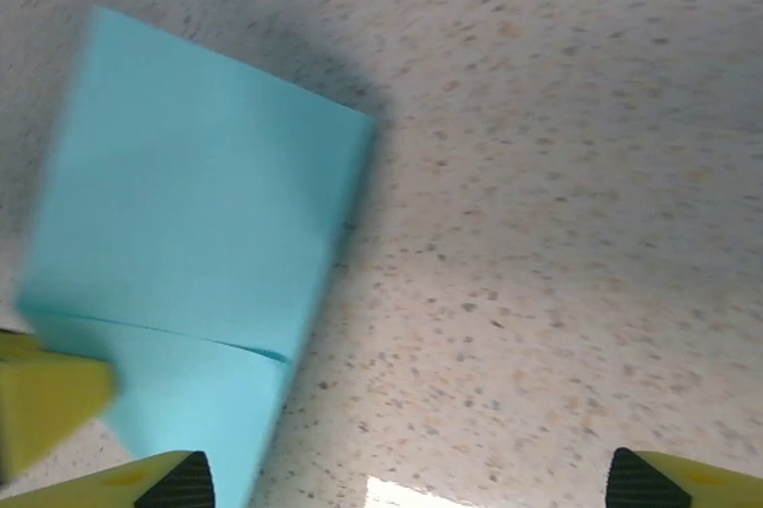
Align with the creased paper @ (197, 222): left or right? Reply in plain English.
Going by the photo, left.

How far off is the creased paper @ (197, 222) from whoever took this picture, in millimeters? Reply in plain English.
Approximately 185 millimetres.

